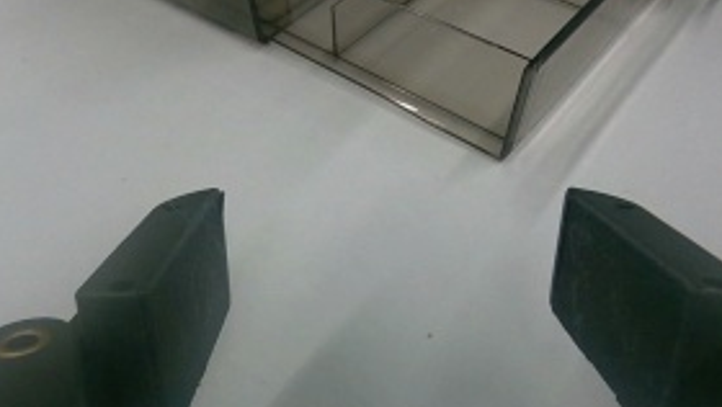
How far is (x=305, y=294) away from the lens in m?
0.131

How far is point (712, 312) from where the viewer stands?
0.218ft

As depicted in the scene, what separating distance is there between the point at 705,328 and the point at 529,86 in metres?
0.084

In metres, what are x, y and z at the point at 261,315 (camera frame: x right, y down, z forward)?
(-0.023, 0.026, 0.128)

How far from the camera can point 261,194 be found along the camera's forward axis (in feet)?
0.499

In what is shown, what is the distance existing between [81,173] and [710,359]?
15.7cm

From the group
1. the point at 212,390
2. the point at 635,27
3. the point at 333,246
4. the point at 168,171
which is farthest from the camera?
the point at 635,27

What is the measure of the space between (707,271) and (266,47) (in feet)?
0.522

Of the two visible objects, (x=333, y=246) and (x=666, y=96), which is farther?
(x=666, y=96)

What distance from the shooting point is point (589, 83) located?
0.176 meters

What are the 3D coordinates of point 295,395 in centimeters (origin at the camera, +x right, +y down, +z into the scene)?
(-1.4, 4.0, 11.5)

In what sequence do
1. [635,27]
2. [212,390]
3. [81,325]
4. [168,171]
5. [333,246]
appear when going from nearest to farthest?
[81,325]
[212,390]
[333,246]
[168,171]
[635,27]

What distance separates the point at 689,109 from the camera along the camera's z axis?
0.545ft

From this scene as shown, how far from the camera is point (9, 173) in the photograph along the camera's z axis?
0.533 ft

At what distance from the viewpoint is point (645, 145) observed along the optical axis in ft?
0.516

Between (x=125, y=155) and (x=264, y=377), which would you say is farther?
(x=125, y=155)

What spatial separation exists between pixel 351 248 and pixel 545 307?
0.048 metres

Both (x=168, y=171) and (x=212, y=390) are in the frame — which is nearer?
(x=212, y=390)

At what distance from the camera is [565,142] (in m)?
0.159

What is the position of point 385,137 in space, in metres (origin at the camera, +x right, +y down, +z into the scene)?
(0.007, -0.019, 0.164)

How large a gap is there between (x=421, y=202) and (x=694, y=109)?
0.088 metres

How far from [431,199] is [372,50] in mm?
53

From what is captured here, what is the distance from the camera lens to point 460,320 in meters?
0.124
